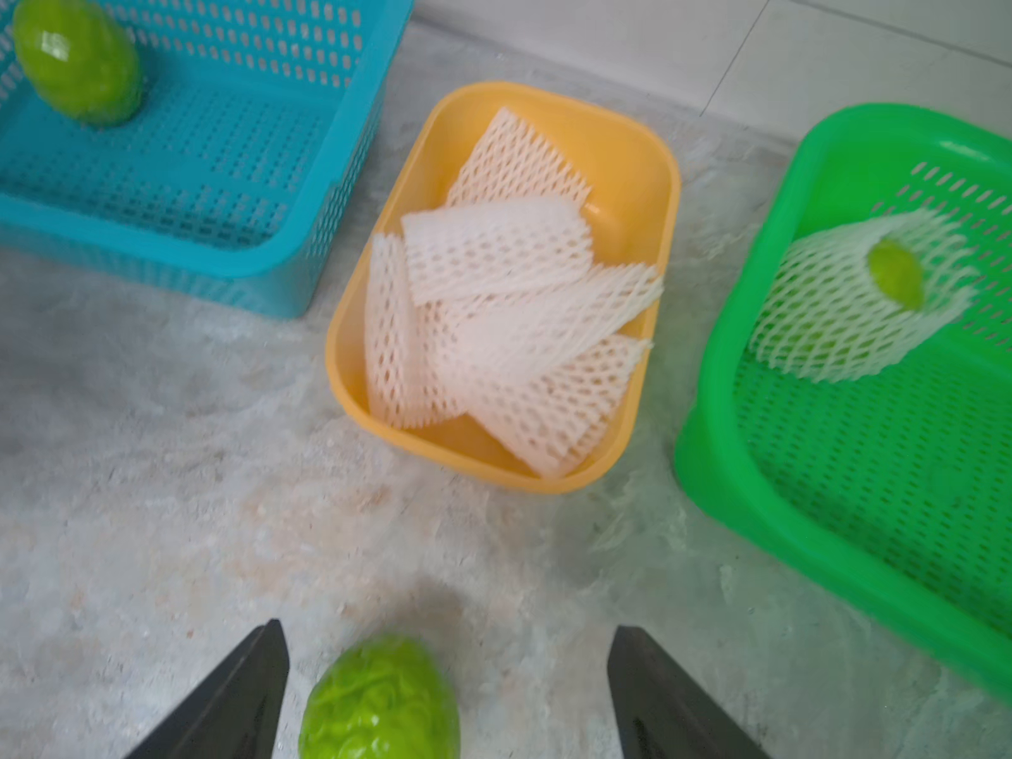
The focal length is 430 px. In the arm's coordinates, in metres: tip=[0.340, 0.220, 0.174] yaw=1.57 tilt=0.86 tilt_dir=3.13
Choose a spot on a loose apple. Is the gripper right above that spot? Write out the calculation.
Loose apple: at (380, 697)
Spot straight below the gripper: (442, 614)
Gap right in the picture ≈ -0.026 m
Gap up in the picture ≈ -0.028 m
Picture right, in the arm's axes = (cos(yaw), sin(yaw)) = (cos(1.57), sin(1.57)) = (0.001, 1.000)
Picture up, in the arm's axes = (-sin(yaw), cos(yaw)) = (-1.000, 0.001)
Move = gap right × picture right + gap up × picture up = -0.026 × (0.001, 1.000) + (-0.028) × (-1.000, 0.001) = (0.028, -0.026) m
Target = tip + move = (0.340, 0.220) + (0.028, -0.026) = (0.368, 0.194) m
Distance to move = √(0.028² + (-0.026)²) = 0.038 m
Lined up (within 0.02 m)? 0.038 ≥ 0.02, so no
